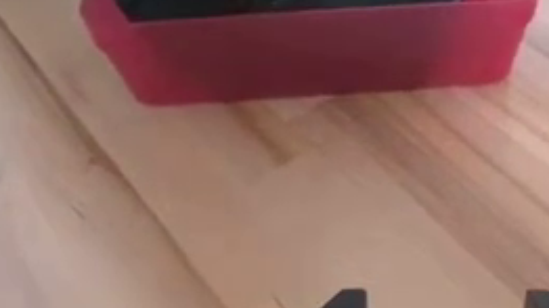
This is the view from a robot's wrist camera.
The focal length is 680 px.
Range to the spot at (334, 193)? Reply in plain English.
In this image, the depth of the spot at (334, 193) is roughly 369 mm.
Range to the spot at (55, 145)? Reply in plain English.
In this image, the depth of the spot at (55, 145) is roughly 423 mm.
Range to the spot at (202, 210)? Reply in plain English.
In this image, the depth of the spot at (202, 210) is roughly 374 mm.
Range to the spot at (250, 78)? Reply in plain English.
In this image, the depth of the spot at (250, 78) is roughly 407 mm.
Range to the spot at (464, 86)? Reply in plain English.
In this image, the depth of the spot at (464, 86) is roughly 408 mm.
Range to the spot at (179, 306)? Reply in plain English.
In this image, the depth of the spot at (179, 306) is roughly 337 mm.
